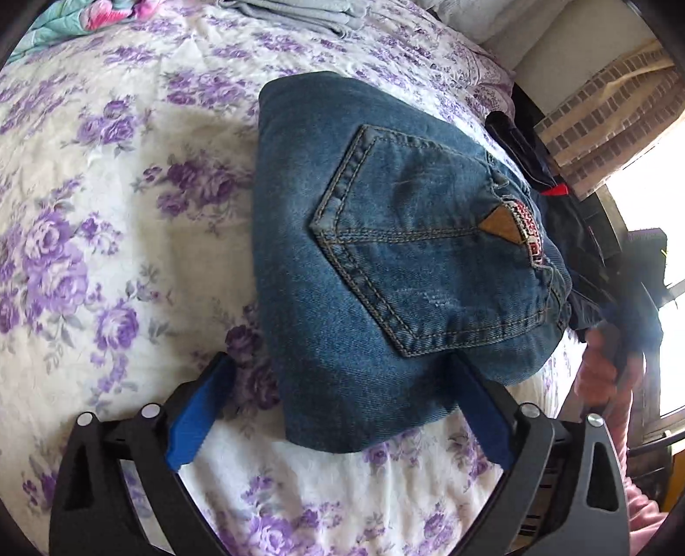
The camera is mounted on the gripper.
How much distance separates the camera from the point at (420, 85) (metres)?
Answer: About 0.365 m.
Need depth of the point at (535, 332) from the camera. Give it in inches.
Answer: 4.6 in, roughly.
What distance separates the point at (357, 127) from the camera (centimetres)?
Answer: The camera is 11.0 cm from the point at (357, 127).
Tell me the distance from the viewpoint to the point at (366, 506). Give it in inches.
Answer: 3.8 in from the camera.
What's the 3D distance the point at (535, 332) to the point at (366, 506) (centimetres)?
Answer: It's about 12.6 cm.
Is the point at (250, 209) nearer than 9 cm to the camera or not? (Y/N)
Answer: N
